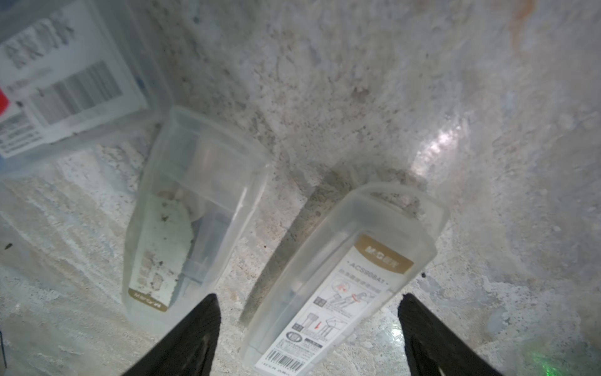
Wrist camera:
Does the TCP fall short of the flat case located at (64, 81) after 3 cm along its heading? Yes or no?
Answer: No
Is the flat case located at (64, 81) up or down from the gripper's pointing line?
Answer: Up
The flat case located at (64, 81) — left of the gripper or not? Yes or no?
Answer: Yes
